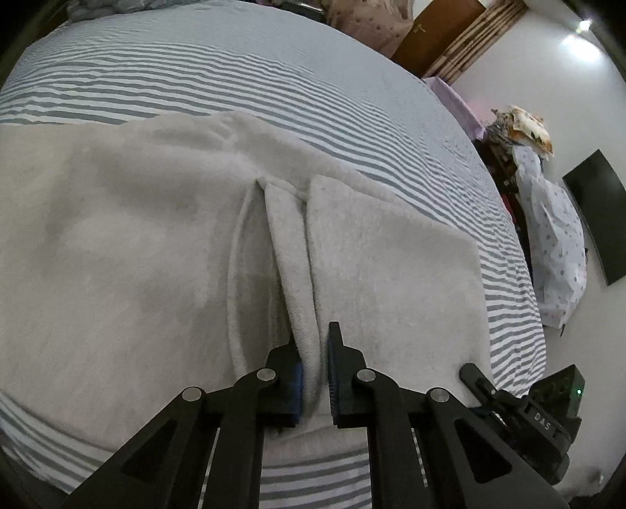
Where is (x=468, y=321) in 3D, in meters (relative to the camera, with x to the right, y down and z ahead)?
(0.148, 0.055, 0.190)

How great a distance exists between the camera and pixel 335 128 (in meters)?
0.265

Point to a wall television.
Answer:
(599, 212)

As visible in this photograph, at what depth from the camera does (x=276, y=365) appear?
86 mm

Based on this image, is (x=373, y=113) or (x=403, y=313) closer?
(x=403, y=313)

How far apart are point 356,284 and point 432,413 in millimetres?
98

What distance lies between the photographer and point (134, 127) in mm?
121

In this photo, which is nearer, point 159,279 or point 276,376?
point 276,376

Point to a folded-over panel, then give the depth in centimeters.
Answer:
(391, 274), 16.8 centimeters

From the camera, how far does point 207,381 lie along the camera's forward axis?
106 millimetres

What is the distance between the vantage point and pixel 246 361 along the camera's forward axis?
4.64 inches

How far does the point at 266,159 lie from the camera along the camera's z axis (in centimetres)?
17.1

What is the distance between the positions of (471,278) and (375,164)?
172mm

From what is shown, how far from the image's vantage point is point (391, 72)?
2.203ft

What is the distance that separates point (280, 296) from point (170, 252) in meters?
0.071

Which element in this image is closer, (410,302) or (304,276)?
(304,276)

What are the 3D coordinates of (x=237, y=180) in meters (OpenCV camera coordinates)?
(-0.052, -0.058, 0.153)

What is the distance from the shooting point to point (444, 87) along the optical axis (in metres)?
1.773

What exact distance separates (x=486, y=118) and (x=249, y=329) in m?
3.151
